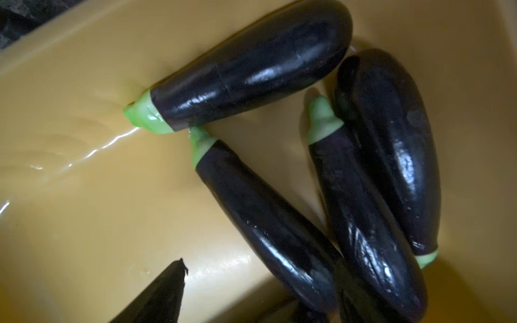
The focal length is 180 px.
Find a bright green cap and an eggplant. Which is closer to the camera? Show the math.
Bright green cap: at (325, 122), depth ≈ 12.6 cm
Eggplant: at (282, 53), depth ≈ 10.0 cm
Compare the depths: 10.0 < 12.6
Closer: eggplant
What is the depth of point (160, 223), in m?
0.150
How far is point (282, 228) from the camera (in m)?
0.115
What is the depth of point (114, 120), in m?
0.125
